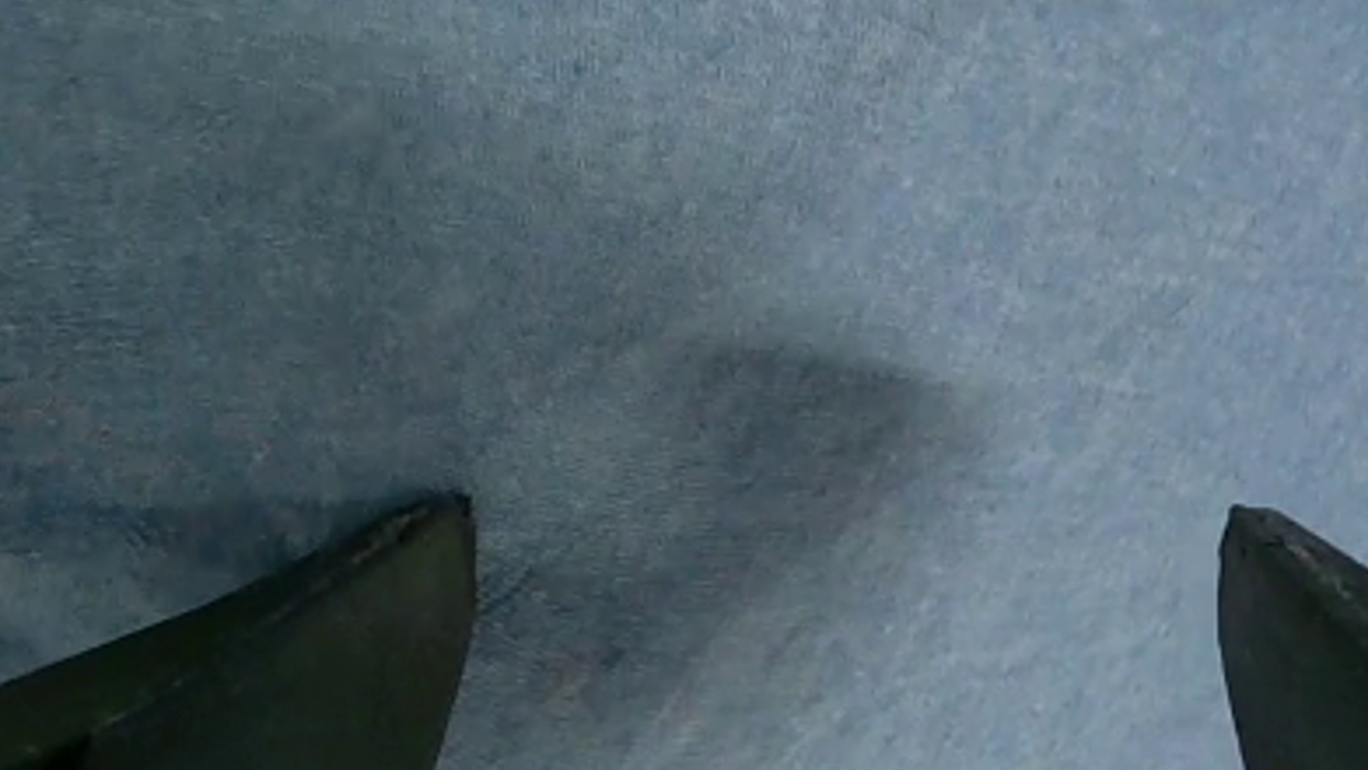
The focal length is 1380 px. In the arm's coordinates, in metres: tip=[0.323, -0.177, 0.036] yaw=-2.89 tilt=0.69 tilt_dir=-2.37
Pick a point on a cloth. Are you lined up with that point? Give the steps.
Cloth: pixel (865, 78)
Going straight down, the gripper lands at: (734, 441)
Offset right in the image ~ 0.018 m
Offset up in the image ~ 0.042 m
Image right, in the arm's axes = (cos(yaw), sin(yaw)) = (cos(-2.89), sin(-2.89)) = (-0.969, -0.249)
Image up, in the arm's axes = (-sin(yaw), cos(yaw)) = (0.249, -0.969)
Move = offset right * image right + offset up * image up = 0.018 * (-0.969, -0.249) + 0.042 * (0.249, -0.969) = (-0.007, -0.045) m
Goal = tip + move = (0.323, -0.177) + (-0.007, -0.045) = (0.316, -0.222) m
Distance to move = sqrt((-0.007)**2 + (-0.045)**2) = 0.046 m
Lined up (within 0.02 m)? 0.046 >= 0.02, so no
